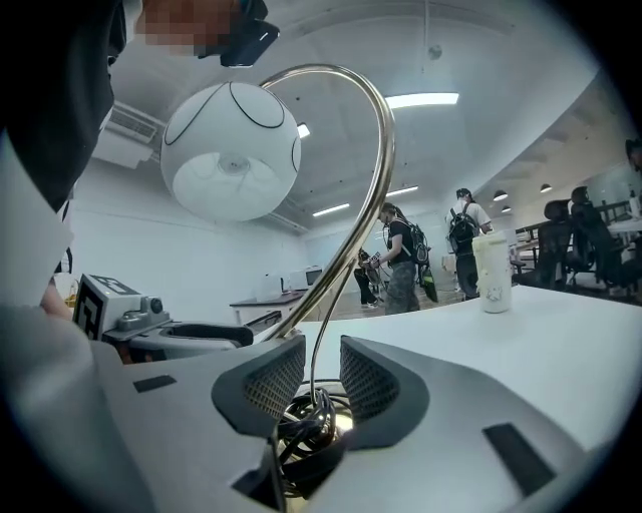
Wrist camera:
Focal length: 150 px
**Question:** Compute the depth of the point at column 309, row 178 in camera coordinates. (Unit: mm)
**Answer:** Around 4083 millimetres.

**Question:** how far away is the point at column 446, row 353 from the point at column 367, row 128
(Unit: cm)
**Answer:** Roughly 375.0 centimetres.

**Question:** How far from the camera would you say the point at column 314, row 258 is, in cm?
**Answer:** Roughly 563.1 centimetres from the viewpoint.

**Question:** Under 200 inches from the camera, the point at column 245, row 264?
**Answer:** Yes.

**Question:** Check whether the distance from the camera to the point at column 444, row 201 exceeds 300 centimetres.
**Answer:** Yes.

